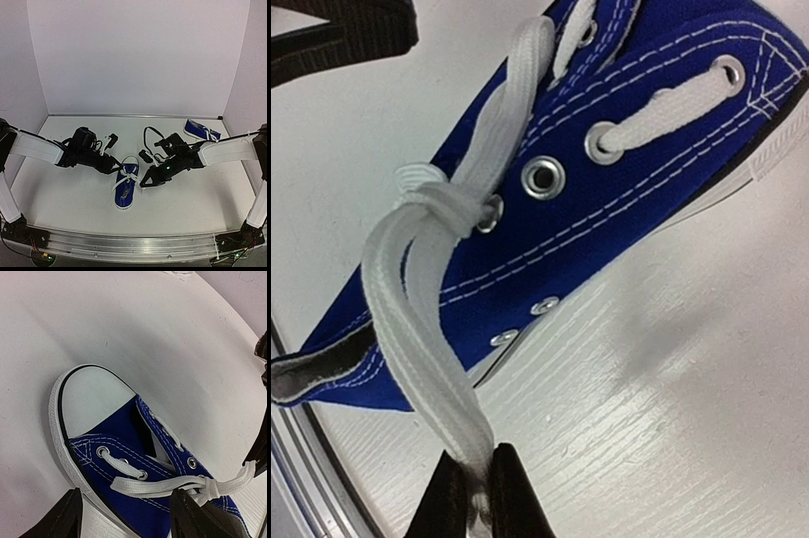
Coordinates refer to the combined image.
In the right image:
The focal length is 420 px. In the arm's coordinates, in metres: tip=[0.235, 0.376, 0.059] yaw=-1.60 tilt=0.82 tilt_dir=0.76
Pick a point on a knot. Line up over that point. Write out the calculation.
Knot: at (441, 198)
Where the gripper would land: (589, 398)
Gap right in the picture ≈ -0.004 m
Gap up in the picture ≈ 0.062 m
Picture right, in the arm's axes = (cos(yaw), sin(yaw)) = (cos(-1.60), sin(-1.60)) = (-0.029, -1.000)
Picture up, in the arm's axes = (-sin(yaw), cos(yaw)) = (1.000, -0.029)
Move = gap right · picture right + gap up · picture up = -0.004 · (-0.029, -1.000) + 0.062 · (1.000, -0.029) = (0.062, 0.002) m
New position = tip + move = (0.235, 0.376) + (0.062, 0.002) = (0.297, 0.378) m
Length of the move = √(0.062² + 0.002²) = 0.062 m
Lined up before the move (within 0.02 m)? 0.062 ≥ 0.02, so no
